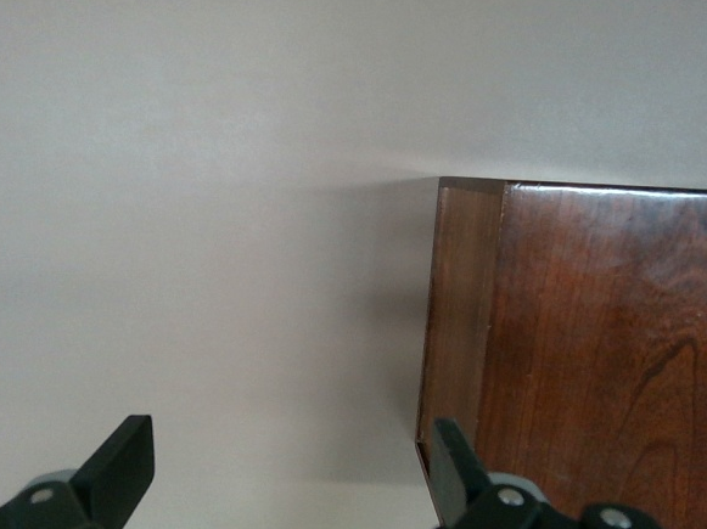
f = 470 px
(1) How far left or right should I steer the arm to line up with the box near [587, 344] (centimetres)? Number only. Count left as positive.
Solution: -22.0
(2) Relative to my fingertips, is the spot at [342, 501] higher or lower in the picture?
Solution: lower
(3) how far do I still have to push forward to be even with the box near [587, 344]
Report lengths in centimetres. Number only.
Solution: 20.6
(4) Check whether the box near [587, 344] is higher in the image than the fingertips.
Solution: yes
